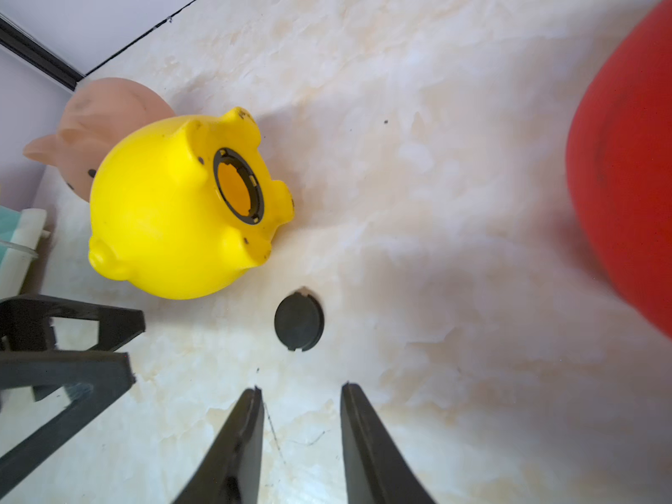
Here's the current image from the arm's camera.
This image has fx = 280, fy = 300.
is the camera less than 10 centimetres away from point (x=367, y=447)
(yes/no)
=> yes
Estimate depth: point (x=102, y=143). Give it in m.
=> approximately 0.199 metres
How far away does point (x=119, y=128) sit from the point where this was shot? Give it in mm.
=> approximately 209 millimetres
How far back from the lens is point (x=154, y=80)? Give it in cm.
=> approximately 38.3 centimetres
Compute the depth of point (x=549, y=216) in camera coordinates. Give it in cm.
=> approximately 15.7 centimetres
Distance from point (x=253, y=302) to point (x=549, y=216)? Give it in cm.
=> approximately 18.7 centimetres
